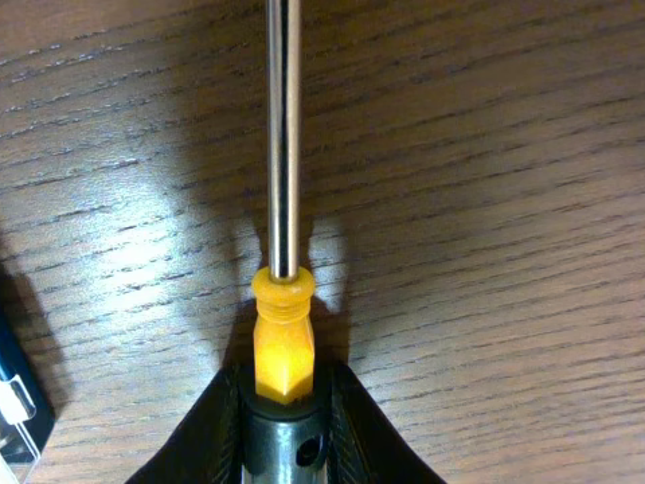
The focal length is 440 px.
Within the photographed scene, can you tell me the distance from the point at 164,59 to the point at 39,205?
0.034m

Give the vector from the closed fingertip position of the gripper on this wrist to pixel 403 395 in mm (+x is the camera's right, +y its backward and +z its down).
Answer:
(28, -6, 0)

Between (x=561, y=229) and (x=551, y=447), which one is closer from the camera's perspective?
(x=561, y=229)

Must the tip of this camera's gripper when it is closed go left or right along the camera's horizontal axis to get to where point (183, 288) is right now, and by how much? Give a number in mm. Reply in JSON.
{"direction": "left", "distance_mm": 17}

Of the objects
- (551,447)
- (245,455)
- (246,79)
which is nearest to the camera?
(246,79)

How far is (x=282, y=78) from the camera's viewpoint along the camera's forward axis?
0.062m

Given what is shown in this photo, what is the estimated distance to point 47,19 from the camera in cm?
5.7

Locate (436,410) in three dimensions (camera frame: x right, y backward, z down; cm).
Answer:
(2.6, -10.3, 3.9)

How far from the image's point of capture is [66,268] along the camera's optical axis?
7.7 cm

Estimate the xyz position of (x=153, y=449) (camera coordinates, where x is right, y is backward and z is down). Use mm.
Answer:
(-43, -106, 52)

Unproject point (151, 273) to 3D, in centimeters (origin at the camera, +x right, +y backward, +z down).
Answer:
(-3.2, -7.9, 0.6)

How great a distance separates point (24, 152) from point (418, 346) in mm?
81

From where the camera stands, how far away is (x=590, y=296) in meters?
0.089

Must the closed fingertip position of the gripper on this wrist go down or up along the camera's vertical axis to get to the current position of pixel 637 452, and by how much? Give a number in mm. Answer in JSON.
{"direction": "down", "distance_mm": 17}

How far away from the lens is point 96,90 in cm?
6.2

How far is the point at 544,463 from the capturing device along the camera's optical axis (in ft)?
0.379

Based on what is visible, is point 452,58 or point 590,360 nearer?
point 452,58

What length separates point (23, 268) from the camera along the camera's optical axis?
0.077 m

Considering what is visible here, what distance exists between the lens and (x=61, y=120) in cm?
6.4

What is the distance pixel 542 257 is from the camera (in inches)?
3.28

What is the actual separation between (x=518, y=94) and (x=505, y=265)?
1.22 inches

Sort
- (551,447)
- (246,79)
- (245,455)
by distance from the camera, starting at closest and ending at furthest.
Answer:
1. (246,79)
2. (245,455)
3. (551,447)

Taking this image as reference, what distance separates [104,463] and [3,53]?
99 millimetres

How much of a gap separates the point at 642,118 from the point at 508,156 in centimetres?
2.0

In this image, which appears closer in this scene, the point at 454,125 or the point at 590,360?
the point at 454,125

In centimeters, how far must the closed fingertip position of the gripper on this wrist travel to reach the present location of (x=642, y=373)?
7.9
